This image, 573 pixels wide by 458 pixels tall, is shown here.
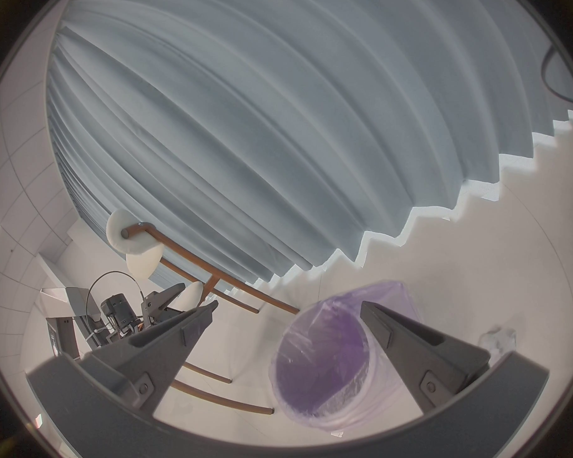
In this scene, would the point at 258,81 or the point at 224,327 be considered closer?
the point at 258,81

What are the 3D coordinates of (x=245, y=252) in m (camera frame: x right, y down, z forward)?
(-0.207, 0.116, 0.802)

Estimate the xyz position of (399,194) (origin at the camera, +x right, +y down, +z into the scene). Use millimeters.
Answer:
(375, -115, 467)

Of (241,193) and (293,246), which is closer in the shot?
(241,193)

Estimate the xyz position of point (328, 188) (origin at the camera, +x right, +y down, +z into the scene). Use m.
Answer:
(0.148, -0.142, 0.548)

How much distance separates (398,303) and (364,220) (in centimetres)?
38.3

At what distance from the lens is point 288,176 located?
47.6 centimetres

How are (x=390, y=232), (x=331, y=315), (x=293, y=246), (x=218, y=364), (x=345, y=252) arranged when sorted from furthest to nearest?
(x=218, y=364)
(x=293, y=246)
(x=345, y=252)
(x=390, y=232)
(x=331, y=315)

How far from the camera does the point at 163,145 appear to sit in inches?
18.18

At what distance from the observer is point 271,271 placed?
3.069 feet

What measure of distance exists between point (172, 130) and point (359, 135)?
603 mm

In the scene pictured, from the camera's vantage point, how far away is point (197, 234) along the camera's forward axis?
2.604 feet

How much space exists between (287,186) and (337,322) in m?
0.38

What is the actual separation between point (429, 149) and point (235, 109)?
53.5 centimetres

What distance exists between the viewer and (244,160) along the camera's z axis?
423mm

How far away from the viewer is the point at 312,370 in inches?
10.95

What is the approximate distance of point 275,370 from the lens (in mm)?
274

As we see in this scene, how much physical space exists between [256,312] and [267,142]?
0.89 m

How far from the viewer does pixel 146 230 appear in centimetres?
42.7

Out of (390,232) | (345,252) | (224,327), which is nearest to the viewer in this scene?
(390,232)

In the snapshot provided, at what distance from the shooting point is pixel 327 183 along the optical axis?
0.54m

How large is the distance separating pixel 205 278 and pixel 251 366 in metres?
0.91

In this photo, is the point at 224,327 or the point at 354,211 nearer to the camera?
the point at 354,211
